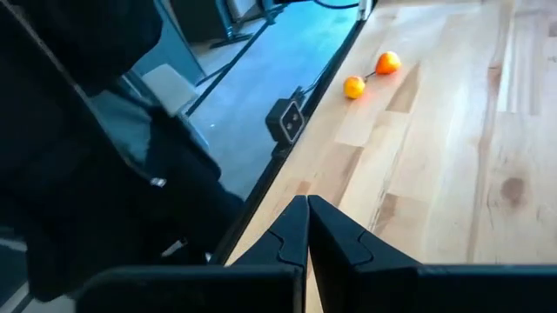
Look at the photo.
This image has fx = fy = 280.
| farther object (the point at (271, 102) | the point at (287, 23)) | The point at (287, 23) |
| farther target (the point at (191, 29), the point at (295, 124)) | The point at (191, 29) |
| the point at (414, 109) depth from viewpoint | 1.2ft |
| the point at (220, 55) depth from viewpoint | 8.5ft |
| the point at (273, 14) range from camera | 9.1ft |
| the point at (295, 124) distance from the point at (287, 23) | 8.1ft |
